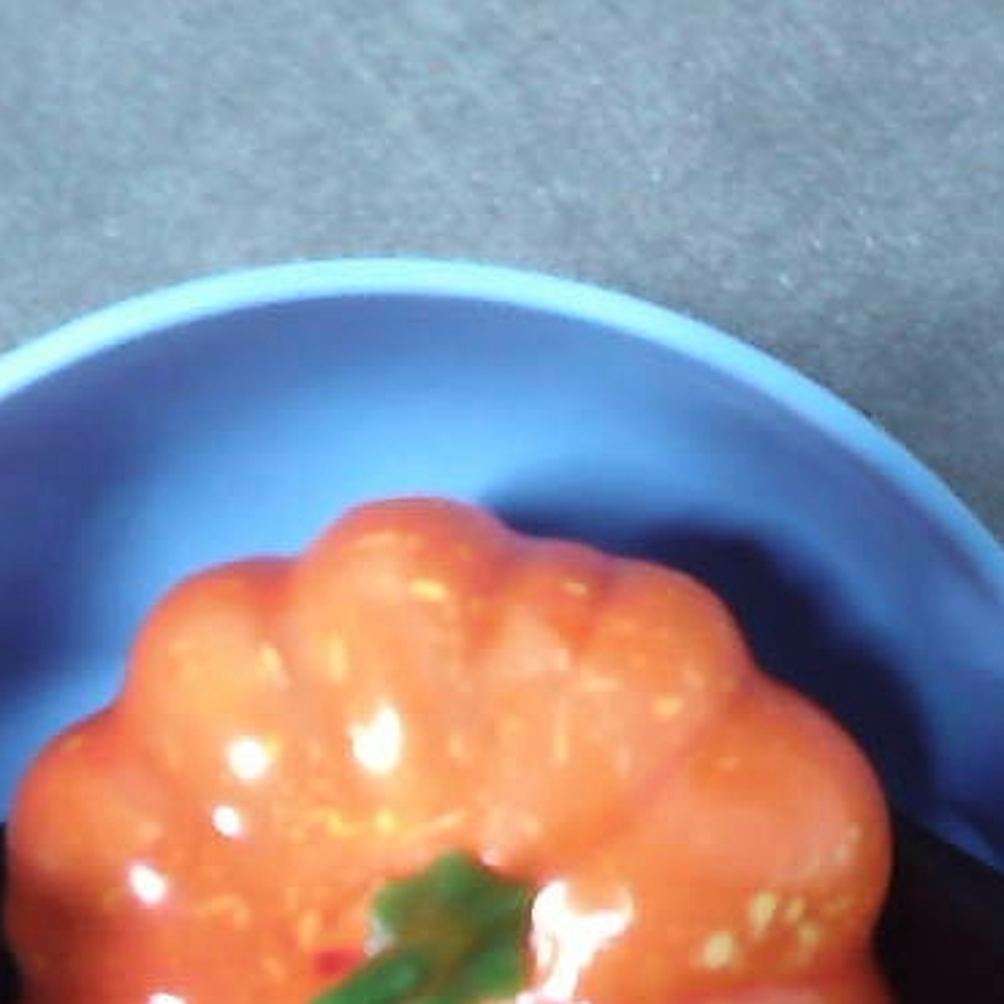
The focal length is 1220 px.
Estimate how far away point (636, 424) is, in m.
0.128
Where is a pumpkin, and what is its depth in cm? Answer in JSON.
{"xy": [454, 932], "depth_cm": 9.0}
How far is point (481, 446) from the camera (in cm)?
14.0
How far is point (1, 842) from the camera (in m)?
0.113
